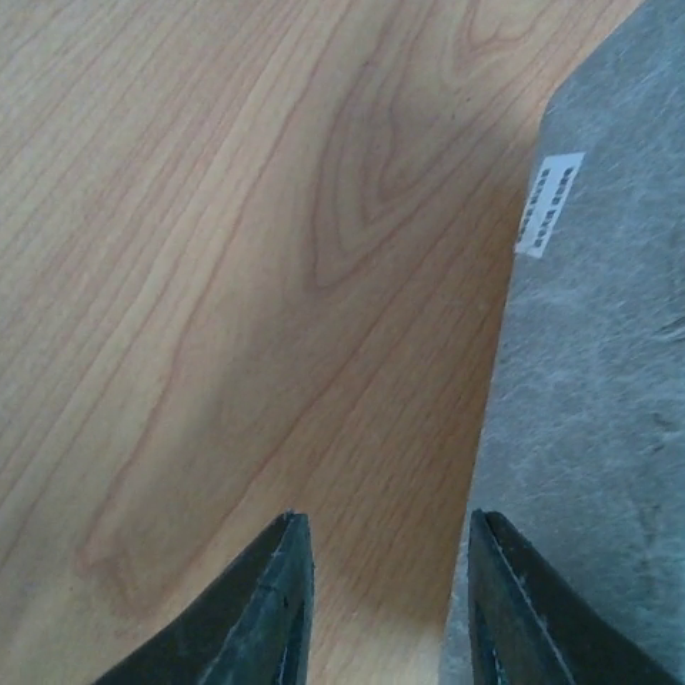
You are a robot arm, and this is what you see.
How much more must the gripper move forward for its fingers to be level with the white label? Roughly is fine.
3 inches.
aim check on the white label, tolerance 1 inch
No.
